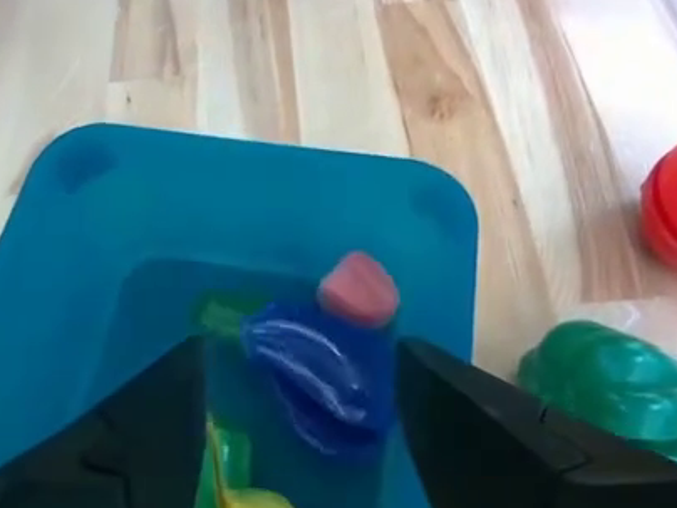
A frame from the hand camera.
> What do the fingertips have to move, sideways, up/down and forward/back, to reach the dark green toy pepper? Give it in millimetres. Use a full sentence.
Relative to the jaws and in their own frame, the dark green toy pepper is 86 millimeters to the right, 26 millimeters down and 32 millimeters forward.
> In this image, how far are the gripper's fingertips from the purple toy vegetable? Give it in millimetres. Use a full sentence.
From the end effector fingertips to the purple toy vegetable it is 61 millimeters.
